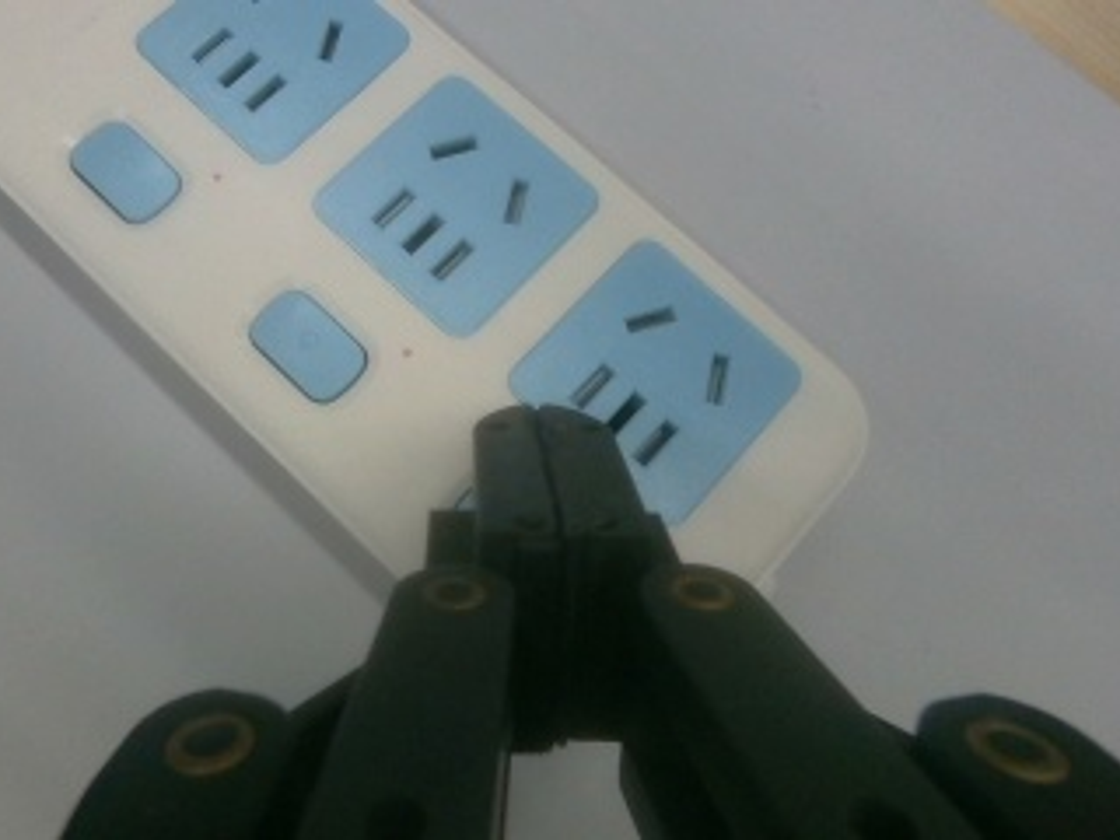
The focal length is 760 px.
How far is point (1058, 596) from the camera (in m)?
0.143
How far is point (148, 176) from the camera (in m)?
0.121
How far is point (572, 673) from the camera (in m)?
0.081
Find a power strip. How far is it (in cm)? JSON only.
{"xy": [383, 257], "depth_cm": 11.9}
